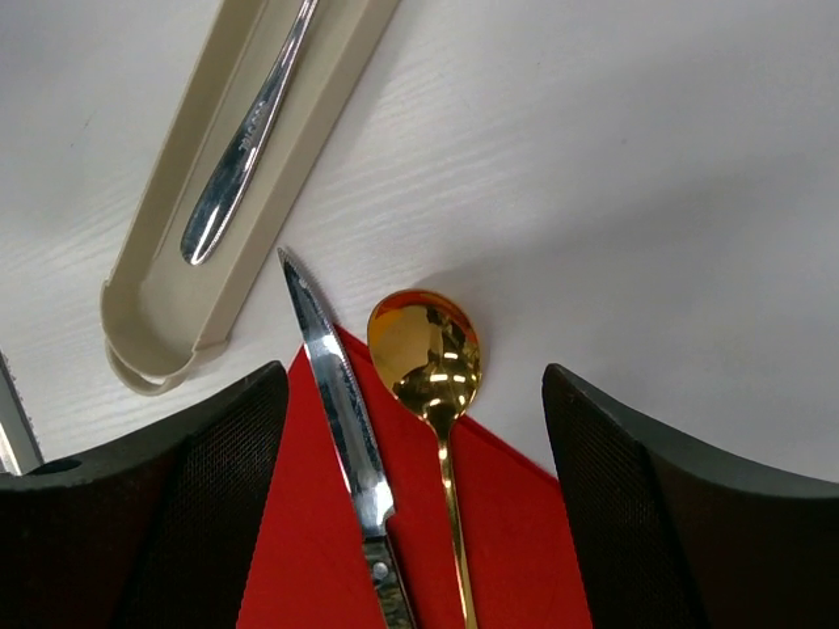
The distance from the gripper fingertips to the silver knife at (354,438) is what?
Options: 0.062 metres | 0.040 metres
0.062 metres

Is my hand nearer to the red paper napkin at (310,579) or to the gold spoon at (421,337)?
Options: the red paper napkin | the gold spoon
the gold spoon

